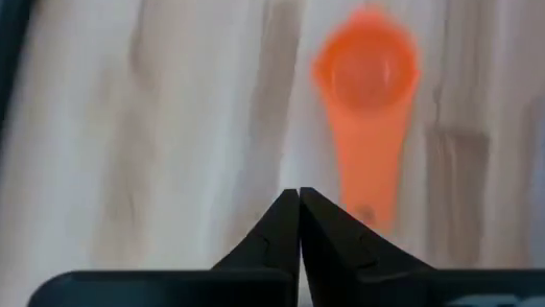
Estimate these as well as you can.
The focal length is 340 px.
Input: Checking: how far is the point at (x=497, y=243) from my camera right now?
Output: 21.6 cm
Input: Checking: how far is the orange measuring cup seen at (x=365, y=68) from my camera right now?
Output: 23.5 cm
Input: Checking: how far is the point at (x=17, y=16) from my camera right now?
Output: 26.9 cm
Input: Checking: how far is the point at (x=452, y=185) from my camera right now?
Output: 22.3 cm
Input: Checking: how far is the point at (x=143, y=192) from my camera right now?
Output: 25.0 cm
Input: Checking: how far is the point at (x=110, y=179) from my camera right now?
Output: 25.5 cm
